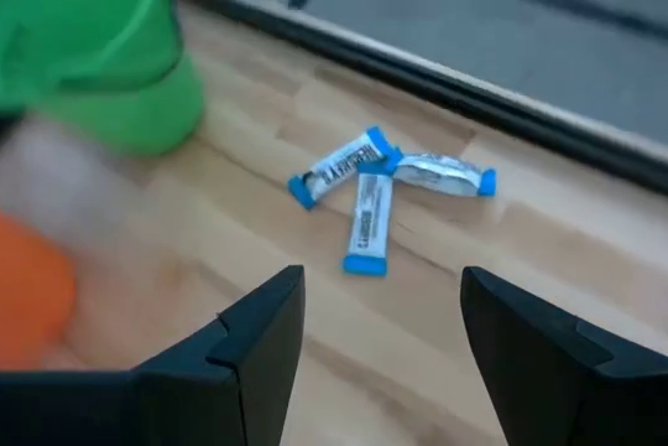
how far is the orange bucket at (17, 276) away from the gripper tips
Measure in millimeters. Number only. 316
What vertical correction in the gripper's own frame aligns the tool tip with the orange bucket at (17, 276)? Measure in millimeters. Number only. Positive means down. 85
